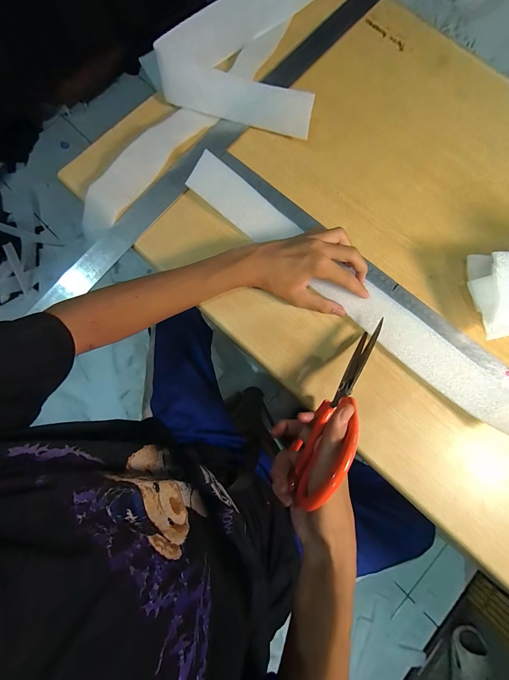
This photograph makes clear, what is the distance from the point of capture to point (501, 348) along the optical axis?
32.1cm

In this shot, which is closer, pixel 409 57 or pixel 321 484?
pixel 321 484

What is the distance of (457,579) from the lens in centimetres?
92.0

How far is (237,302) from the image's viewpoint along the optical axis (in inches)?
13.30

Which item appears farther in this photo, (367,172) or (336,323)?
(367,172)

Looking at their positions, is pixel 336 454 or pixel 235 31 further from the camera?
pixel 235 31

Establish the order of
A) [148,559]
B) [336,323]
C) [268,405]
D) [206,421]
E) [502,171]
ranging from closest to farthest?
1. [148,559]
2. [336,323]
3. [502,171]
4. [206,421]
5. [268,405]

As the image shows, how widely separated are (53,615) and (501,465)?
41.4cm

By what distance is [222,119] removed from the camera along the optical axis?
0.380 metres

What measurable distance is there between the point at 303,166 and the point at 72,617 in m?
0.472

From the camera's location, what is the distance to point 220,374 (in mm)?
1054

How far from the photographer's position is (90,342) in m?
0.318

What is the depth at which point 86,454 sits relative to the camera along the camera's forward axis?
27.8 cm

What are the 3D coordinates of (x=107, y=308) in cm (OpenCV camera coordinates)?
(-16.0, -3.5, 30.2)

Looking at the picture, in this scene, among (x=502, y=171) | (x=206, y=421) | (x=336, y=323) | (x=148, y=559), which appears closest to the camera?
(x=148, y=559)

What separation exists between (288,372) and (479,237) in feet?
1.038

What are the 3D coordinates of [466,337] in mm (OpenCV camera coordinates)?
(265, -3, 323)

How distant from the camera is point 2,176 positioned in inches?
51.28

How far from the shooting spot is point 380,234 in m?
0.351

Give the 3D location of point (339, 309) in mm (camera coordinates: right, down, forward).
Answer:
(102, -37, 317)

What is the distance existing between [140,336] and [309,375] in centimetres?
81.7

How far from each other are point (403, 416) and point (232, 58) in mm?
554

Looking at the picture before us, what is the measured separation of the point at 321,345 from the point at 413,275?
155 mm
